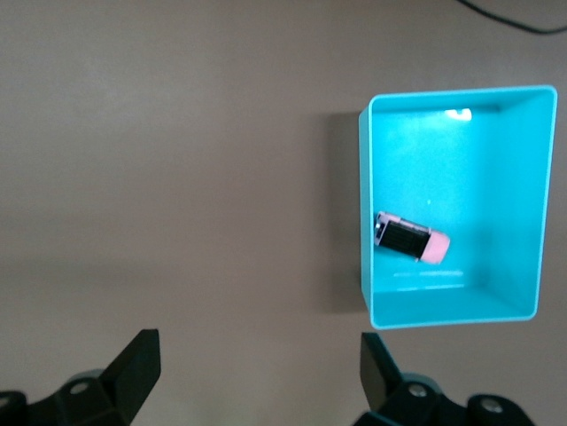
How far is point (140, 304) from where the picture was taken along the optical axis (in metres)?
0.584

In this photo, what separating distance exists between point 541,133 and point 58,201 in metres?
0.713

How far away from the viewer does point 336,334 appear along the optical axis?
0.596 meters

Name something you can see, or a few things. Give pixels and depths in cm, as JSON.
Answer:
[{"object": "turquoise bin", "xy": [365, 214], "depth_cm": 50.1}, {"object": "pink jeep toy", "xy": [412, 238], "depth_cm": 51.5}]

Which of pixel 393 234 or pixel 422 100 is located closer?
pixel 422 100

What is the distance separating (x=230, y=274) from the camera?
22.68 inches

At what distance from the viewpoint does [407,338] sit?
1.964ft

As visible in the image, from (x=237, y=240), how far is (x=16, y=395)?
0.458 meters

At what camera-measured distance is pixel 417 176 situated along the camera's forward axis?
54.8 cm

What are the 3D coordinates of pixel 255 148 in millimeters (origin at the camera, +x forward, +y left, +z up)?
(542, 47, 104)

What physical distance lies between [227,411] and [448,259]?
0.476 m

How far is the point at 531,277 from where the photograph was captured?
472mm

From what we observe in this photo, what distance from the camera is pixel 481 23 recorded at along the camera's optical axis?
51.3 centimetres

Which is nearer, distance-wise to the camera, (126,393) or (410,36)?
(126,393)

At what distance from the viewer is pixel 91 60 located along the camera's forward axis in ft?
1.695

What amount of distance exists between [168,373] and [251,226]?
1.003 feet

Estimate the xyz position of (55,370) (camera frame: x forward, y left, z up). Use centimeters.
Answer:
(60.3, 40.9, -27.7)

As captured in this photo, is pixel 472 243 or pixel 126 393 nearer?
pixel 126 393
